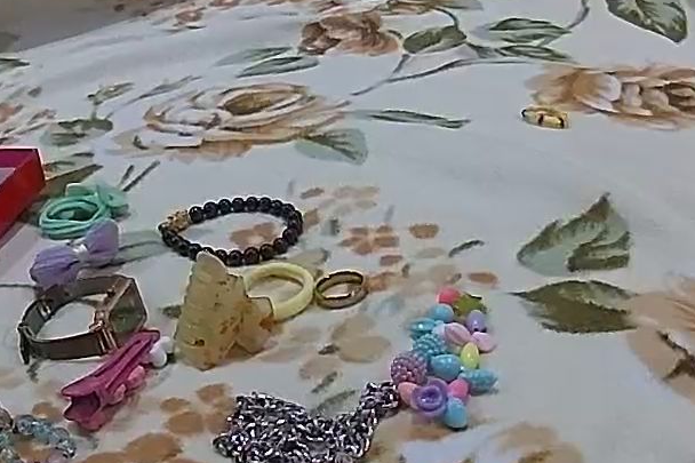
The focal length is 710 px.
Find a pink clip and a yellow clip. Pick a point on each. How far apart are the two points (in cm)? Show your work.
Pink clip: pixel (116, 375), depth ≈ 27.7 cm
Yellow clip: pixel (223, 318), depth ≈ 28.3 cm
Offset across the image ≈ 4.8 cm
Depth offset = 28.3 - 27.7 = 0.6 cm
Distance = √(offset across the image² + depth offset²) = √(4.8² + 0.6²) = 4.8 cm
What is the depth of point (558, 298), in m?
0.273
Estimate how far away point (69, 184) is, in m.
0.453
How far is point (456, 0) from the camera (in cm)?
56.9
